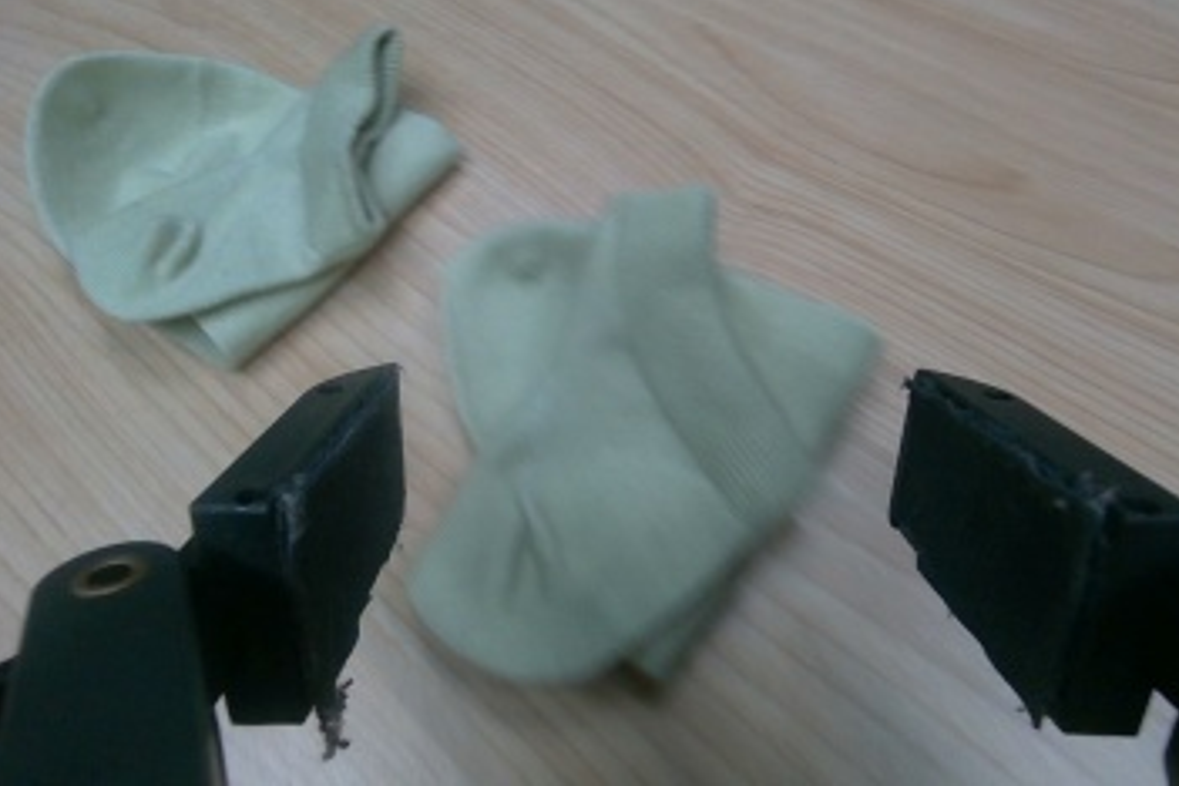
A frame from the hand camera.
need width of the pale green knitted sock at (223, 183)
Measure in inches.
About 3.6 inches across.
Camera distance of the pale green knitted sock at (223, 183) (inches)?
Somewhere near 7.2 inches.
